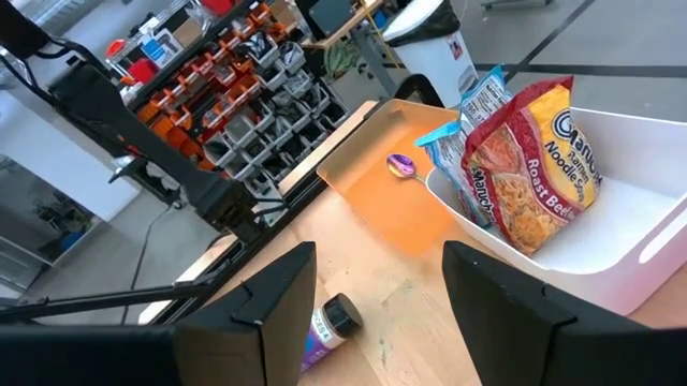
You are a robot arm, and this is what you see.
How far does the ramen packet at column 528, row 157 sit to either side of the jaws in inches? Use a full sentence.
The lateral offset of the ramen packet at column 528, row 157 from the gripper fingertips is 5in right.
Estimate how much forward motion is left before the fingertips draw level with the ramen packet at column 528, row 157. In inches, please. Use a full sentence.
The along-axis distance from the fingertips to the ramen packet at column 528, row 157 works out to 7in.
